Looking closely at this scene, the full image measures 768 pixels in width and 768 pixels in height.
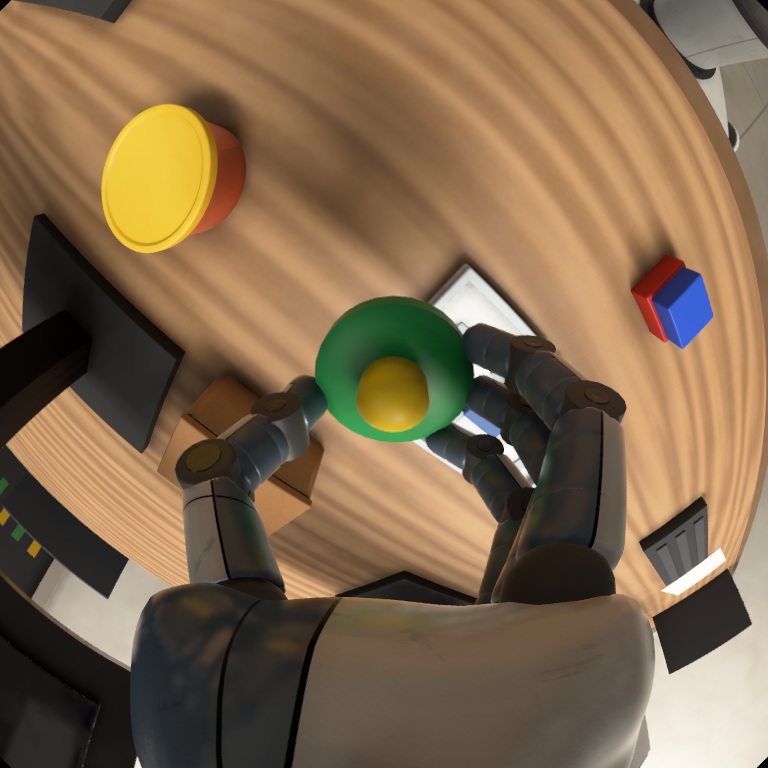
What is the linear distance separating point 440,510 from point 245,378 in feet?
0.87

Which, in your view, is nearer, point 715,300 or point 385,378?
point 385,378

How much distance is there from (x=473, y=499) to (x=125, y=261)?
1.491ft

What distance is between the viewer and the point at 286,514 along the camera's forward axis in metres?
0.26

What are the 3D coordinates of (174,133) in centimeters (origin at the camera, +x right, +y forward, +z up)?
(-12.9, 12.5, 15.4)

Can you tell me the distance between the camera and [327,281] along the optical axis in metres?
0.23

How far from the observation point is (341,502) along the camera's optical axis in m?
0.37

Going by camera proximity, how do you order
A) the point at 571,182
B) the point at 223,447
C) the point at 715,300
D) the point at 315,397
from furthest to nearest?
the point at 715,300, the point at 571,182, the point at 315,397, the point at 223,447

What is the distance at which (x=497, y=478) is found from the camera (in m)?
0.11

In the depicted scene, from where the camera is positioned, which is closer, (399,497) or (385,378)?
(385,378)

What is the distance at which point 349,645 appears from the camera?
0.03m

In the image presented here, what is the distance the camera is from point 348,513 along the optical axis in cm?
37.7

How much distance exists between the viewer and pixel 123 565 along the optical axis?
2.477 ft

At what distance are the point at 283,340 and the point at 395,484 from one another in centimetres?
19.4

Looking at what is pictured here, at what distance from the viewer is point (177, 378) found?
0.954 ft

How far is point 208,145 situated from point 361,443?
28.1cm

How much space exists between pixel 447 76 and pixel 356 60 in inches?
2.56

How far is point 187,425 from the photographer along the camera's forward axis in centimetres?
21.6

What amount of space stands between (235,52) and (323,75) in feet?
0.27

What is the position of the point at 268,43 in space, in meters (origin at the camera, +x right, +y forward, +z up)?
(-0.087, 0.132, 0.256)

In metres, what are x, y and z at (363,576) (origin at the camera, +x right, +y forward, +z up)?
(-0.034, 0.472, -0.321)

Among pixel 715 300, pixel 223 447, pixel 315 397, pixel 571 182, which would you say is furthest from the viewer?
pixel 715 300

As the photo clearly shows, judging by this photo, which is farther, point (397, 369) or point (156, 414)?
point (156, 414)
